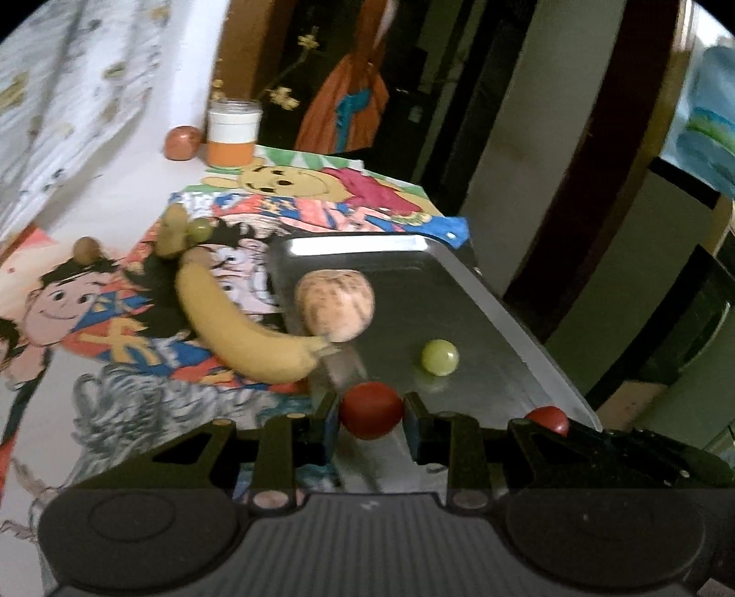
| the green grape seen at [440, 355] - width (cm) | 2.7 |
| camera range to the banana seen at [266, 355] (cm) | 18.4 |
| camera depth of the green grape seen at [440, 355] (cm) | 23.7 |
